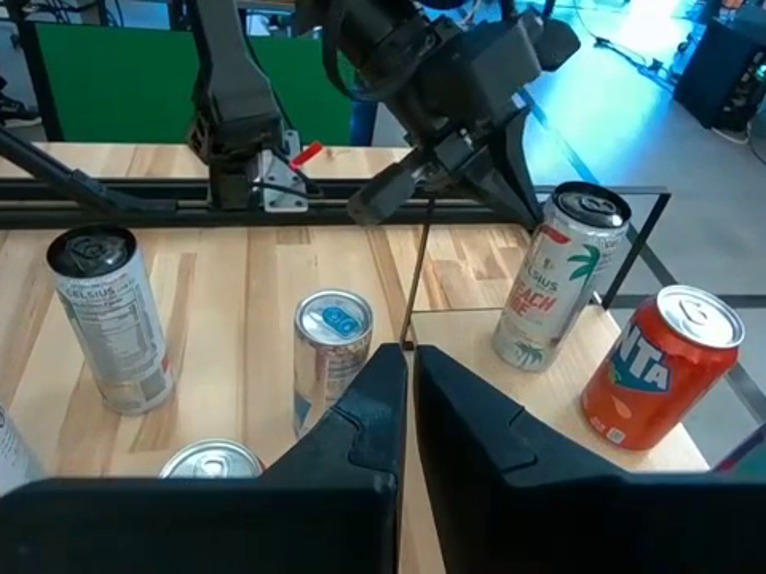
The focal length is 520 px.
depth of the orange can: 0.323m
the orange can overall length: 0.126m
